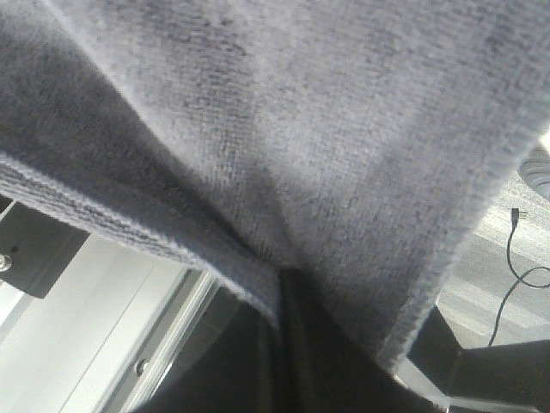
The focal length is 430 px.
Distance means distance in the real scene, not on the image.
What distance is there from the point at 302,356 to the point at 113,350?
12.90 inches

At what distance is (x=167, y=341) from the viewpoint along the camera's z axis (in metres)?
0.387

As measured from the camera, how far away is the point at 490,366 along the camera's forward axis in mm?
200

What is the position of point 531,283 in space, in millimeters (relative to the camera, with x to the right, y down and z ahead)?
(1070, 383, 1813)

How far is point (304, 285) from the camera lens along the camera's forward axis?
0.107m

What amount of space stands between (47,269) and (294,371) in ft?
0.779

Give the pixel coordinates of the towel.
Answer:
(326, 129)

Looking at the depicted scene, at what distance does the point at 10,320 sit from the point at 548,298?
2085mm

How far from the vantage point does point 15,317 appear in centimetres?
26.8

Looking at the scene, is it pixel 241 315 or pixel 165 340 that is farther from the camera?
pixel 165 340

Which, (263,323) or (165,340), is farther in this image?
(165,340)

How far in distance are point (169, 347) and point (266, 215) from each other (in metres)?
0.310

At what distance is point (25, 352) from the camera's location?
0.285 m

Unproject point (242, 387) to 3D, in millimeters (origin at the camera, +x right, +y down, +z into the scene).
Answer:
(-5, 30, 66)

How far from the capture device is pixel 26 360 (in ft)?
0.948

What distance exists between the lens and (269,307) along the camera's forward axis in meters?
0.095

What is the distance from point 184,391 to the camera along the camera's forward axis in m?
0.065

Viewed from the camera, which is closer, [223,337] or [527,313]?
[223,337]
